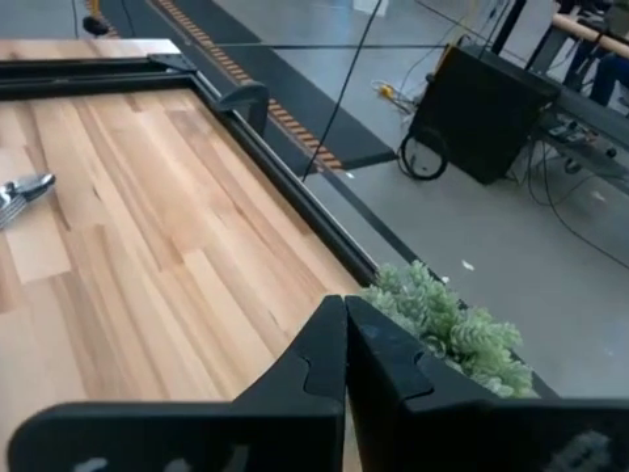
closer to camera: the spot at (125, 274) or the spot at (285, 227)?
Answer:
spot at (125, 274)
Is it more than 1m from the camera to the spot at (53, 121)? Answer yes or no.
Answer:
No
If I drew a straight line from the spot at (471, 138) to the spot at (298, 152), how long would it be? Report lengths in meters. A rough figure will do. Just the number.
Answer:
0.93
